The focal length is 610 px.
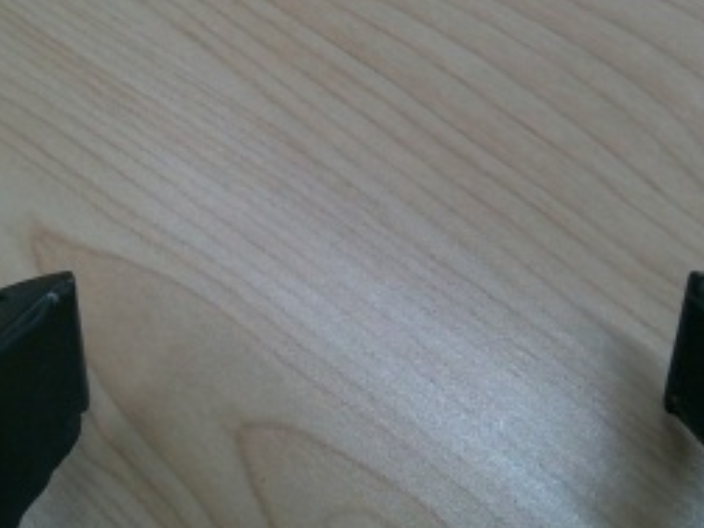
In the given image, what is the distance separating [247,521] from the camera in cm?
9.5

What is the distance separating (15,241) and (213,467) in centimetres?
6.1

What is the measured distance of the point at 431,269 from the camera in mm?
114

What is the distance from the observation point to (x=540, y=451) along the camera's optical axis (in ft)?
0.328

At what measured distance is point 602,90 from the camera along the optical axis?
0.432ft

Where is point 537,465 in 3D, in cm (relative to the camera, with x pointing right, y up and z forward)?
(3.0, -3.2, 9.9)

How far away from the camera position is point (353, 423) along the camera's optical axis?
4.01 inches

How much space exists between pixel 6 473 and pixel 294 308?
2.15 inches

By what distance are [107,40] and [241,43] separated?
3.2 cm

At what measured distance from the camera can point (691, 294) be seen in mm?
83

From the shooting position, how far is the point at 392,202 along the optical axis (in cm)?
12.0

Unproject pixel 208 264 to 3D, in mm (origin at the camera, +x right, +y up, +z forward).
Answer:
(-28, 0, 115)

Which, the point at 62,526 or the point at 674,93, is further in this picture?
the point at 674,93

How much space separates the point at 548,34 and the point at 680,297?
2.58 inches

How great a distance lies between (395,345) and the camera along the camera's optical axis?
0.354ft

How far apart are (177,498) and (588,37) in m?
0.127

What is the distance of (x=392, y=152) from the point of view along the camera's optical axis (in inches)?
4.93

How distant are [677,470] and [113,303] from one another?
3.94 inches

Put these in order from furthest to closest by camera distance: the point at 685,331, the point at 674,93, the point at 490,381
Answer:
the point at 674,93 > the point at 490,381 > the point at 685,331

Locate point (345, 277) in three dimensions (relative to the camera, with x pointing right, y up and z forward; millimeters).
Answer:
(-1, -3, 113)

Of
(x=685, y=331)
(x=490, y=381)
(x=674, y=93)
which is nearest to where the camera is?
(x=685, y=331)

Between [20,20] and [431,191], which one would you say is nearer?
[431,191]

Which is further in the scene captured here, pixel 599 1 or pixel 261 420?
pixel 599 1
